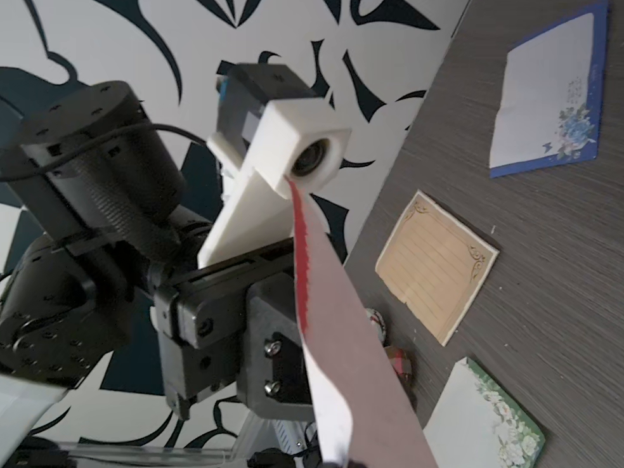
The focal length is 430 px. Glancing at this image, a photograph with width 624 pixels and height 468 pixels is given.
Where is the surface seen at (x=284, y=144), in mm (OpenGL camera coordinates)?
(-10, 31, -160)

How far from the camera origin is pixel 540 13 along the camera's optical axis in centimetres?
49.5

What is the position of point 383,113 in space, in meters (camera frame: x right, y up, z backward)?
(0.123, 0.189, -0.715)

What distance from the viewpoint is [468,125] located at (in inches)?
21.75

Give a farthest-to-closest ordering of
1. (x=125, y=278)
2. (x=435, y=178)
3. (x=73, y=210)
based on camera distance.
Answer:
(x=435, y=178) → (x=125, y=278) → (x=73, y=210)

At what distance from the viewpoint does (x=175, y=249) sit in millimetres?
245

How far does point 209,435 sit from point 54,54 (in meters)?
0.644

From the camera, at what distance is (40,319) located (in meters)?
0.257

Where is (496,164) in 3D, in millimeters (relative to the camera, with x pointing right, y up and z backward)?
(222, 77, -493)

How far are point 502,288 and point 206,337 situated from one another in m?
0.363

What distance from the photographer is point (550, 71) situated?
0.458 metres

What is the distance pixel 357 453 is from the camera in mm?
84

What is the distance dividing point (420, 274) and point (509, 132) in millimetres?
200

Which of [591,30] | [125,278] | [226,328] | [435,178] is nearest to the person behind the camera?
[226,328]

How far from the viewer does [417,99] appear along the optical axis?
2.380 ft

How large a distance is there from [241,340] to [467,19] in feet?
1.923

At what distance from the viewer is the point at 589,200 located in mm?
386

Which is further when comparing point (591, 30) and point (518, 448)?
point (591, 30)

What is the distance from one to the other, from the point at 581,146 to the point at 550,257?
0.353 feet

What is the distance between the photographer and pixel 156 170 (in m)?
0.230

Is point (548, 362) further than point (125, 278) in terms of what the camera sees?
Yes

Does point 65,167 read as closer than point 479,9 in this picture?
Yes

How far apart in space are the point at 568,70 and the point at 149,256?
0.451m
